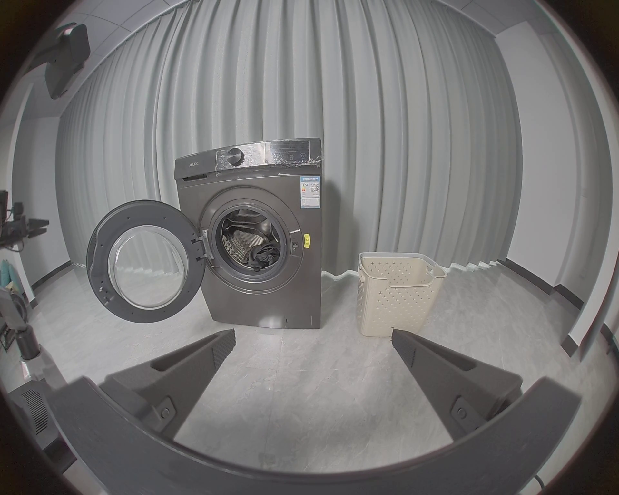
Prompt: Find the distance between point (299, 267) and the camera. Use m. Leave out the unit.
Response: 0.662

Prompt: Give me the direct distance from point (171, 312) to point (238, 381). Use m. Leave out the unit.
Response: 0.383

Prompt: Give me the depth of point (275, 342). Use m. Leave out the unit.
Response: 0.726

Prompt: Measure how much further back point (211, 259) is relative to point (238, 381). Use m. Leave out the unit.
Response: 0.150

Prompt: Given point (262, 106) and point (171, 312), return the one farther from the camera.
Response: point (262, 106)

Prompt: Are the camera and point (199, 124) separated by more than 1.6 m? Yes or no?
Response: no

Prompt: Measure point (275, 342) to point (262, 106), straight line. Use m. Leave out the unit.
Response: 1.413

